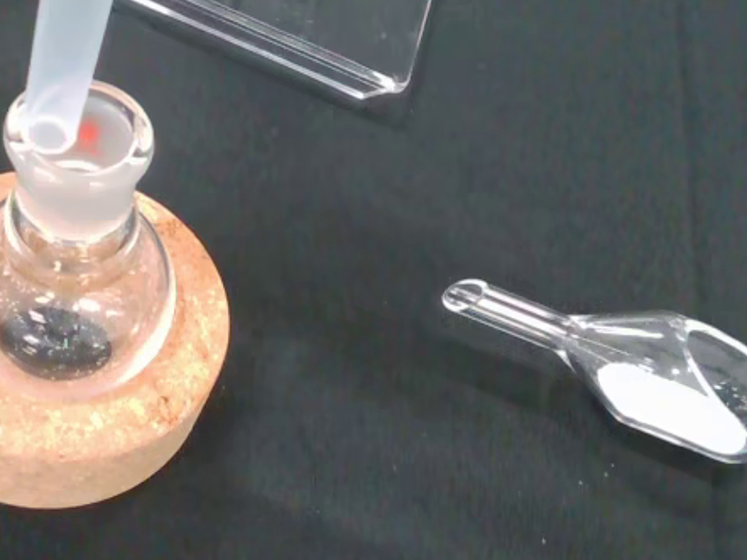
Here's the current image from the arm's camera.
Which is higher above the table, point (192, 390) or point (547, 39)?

Point (192, 390).

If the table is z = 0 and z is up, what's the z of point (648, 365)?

0.017 m.

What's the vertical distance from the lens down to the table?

0.234 m.

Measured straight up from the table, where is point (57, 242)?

0.061 m.

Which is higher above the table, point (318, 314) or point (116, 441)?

Point (116, 441).

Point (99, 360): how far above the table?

0.033 m.

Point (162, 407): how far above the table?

0.030 m.

